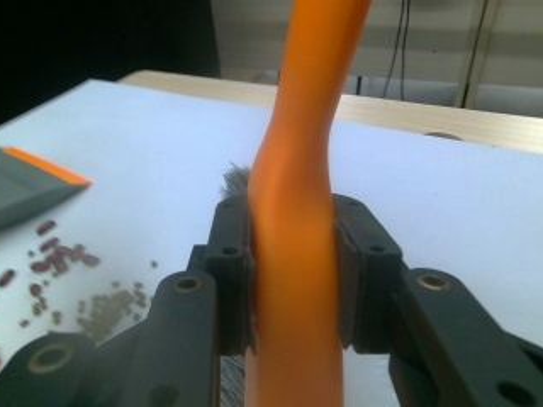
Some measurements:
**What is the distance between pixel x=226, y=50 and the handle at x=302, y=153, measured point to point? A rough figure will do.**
1732 millimetres

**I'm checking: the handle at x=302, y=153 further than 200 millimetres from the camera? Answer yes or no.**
no

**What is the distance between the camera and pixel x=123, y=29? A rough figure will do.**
1017 millimetres

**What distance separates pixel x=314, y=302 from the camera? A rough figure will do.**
84 millimetres

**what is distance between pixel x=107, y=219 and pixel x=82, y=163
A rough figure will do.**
120 millimetres

